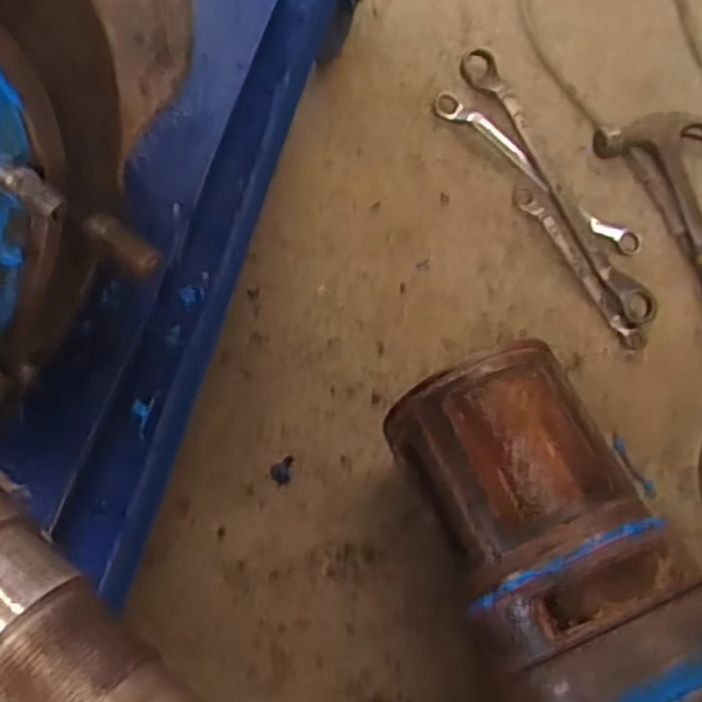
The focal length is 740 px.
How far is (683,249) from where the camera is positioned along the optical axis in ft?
2.359

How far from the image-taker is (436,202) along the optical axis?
739mm

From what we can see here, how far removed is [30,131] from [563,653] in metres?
0.416

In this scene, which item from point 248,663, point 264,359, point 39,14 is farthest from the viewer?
point 264,359

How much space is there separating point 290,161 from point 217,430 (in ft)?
0.922

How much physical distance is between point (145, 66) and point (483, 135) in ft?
1.632

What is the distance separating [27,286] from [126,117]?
8.7cm

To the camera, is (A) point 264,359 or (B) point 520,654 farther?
(A) point 264,359

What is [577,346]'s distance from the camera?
0.702 meters

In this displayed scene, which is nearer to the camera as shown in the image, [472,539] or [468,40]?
[472,539]

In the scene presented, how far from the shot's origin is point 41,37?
0.835 feet

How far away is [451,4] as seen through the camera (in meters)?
0.795

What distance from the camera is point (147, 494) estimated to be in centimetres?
47.1

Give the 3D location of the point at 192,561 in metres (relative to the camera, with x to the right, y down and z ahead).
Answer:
(-0.140, 0.186, 0.650)

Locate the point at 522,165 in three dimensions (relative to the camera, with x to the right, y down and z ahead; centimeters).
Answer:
(17.3, -18.7, 74.4)

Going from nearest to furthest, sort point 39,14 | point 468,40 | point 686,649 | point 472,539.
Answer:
point 39,14, point 686,649, point 472,539, point 468,40

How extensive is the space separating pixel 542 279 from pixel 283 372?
26.6 centimetres

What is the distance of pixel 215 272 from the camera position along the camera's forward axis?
0.490 m

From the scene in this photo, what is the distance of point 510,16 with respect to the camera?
78.9 cm

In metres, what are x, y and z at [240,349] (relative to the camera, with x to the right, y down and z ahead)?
(-0.105, -0.001, 0.701)

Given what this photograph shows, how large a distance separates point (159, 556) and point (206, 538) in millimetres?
44

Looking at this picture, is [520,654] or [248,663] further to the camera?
[248,663]

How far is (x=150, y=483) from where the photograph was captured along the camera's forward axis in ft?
1.548
